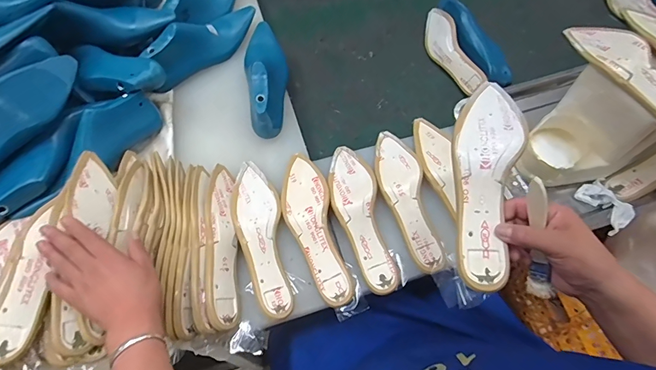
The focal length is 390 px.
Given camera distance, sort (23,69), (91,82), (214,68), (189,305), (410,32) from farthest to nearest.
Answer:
(410,32) > (214,68) > (91,82) > (23,69) > (189,305)

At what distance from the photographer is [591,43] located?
23.74 inches

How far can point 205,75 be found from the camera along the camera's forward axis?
2.526ft

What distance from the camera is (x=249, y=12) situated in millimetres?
857

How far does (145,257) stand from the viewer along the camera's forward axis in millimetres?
499

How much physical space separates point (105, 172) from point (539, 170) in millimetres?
687

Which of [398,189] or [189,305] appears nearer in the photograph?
[189,305]

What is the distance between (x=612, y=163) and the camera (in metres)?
0.63

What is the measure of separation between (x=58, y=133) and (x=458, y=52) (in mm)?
784

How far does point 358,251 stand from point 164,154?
0.38 metres

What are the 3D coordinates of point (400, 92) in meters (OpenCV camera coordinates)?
(0.158, -0.200, 0.847)

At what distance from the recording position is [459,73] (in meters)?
0.86

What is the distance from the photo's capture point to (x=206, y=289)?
543 mm

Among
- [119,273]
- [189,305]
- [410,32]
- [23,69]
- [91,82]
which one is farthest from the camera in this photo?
[410,32]

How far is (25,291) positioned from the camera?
19.21 inches

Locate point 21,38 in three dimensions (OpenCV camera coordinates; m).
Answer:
(-0.487, -0.232, 0.618)

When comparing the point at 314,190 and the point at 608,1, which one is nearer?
the point at 314,190

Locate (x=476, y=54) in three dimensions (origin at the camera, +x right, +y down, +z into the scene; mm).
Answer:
(322, -281, 840)

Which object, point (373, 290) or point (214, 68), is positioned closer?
point (373, 290)

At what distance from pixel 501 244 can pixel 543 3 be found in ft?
2.91

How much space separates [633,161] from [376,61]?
52.9 centimetres

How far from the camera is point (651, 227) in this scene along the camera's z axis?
0.92 meters

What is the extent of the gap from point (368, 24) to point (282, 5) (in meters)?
0.23
